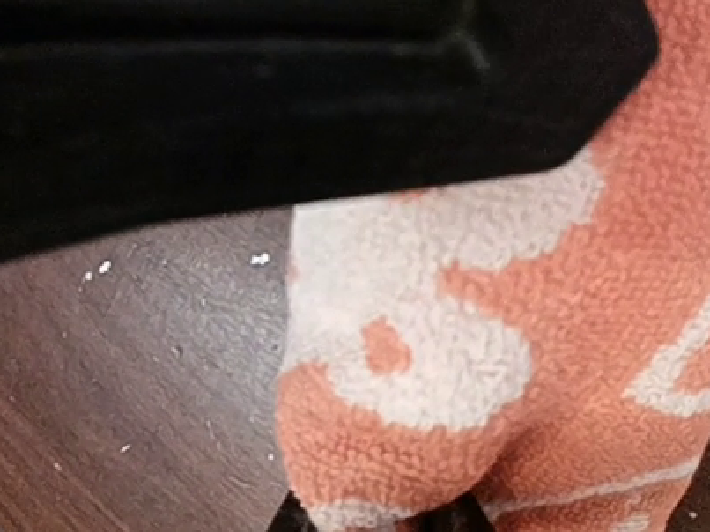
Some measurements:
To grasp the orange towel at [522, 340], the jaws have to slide right.
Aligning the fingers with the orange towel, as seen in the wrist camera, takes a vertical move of 0.05 m up.
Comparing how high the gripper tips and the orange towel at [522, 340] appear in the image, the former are lower.
